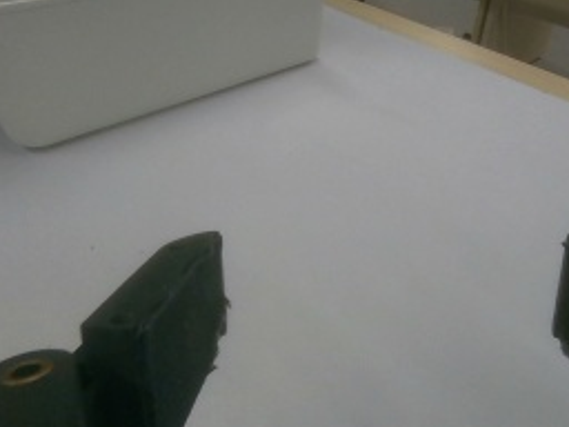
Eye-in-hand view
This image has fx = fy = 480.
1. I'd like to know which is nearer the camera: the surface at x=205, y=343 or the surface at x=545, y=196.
the surface at x=205, y=343
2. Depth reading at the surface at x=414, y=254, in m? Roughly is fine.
0.26 m
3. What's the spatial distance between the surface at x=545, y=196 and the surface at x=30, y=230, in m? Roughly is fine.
0.31 m
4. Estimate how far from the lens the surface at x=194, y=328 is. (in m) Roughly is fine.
0.08 m
